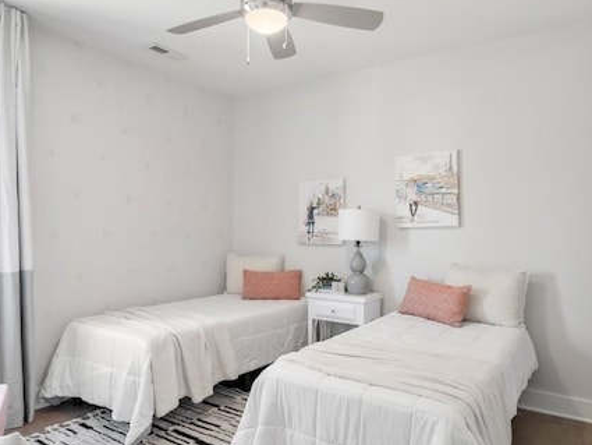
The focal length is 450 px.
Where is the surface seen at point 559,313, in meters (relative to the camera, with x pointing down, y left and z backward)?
(0.62, -1.81, -3.03)

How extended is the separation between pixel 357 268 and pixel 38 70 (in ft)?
9.10

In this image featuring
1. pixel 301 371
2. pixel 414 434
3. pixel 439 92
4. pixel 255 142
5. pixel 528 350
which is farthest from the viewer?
pixel 255 142

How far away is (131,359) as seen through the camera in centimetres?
272

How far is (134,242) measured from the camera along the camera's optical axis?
3.77 meters

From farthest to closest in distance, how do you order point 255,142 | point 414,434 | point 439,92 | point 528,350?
1. point 255,142
2. point 439,92
3. point 528,350
4. point 414,434

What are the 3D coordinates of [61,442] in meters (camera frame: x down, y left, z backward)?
(1.29, 1.37, -2.63)

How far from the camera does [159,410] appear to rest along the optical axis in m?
2.65

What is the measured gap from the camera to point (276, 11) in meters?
2.23

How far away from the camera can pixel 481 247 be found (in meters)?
3.33

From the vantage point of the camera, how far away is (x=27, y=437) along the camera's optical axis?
271 cm

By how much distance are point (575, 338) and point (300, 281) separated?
2.21 m

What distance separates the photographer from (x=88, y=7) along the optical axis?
2.90 m

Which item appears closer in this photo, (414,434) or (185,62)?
(414,434)

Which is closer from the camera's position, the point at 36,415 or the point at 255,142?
the point at 36,415

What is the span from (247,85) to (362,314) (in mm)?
2454

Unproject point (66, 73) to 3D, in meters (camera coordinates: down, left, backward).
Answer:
(-1.08, 1.67, -3.33)

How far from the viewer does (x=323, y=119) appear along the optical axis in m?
4.18

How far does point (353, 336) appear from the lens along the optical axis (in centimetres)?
263

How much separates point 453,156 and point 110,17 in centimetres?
262

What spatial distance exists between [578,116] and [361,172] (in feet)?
5.43

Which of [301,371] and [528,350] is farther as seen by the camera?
[528,350]

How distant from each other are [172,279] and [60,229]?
3.59ft
